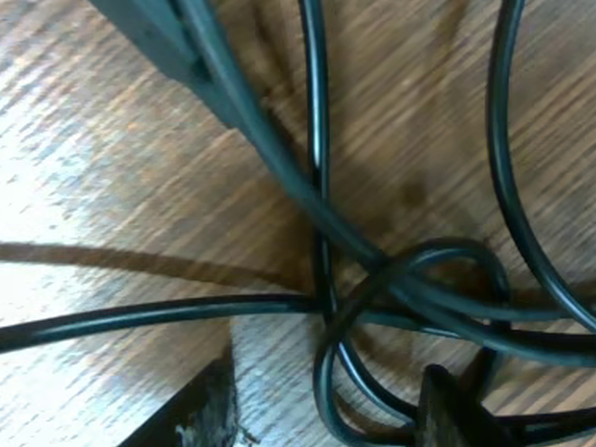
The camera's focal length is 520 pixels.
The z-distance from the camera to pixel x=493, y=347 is ninety-eight millimetres.
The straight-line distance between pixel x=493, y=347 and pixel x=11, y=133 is ninety-two millimetres.
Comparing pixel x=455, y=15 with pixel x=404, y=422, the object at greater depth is pixel x=404, y=422.
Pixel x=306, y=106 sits eighty-seven millimetres from the camera.
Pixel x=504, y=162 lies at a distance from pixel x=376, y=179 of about twenty-three millimetres.
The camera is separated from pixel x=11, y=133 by eighty-two millimetres.
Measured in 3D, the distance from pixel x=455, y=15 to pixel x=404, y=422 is eighty-one millimetres.
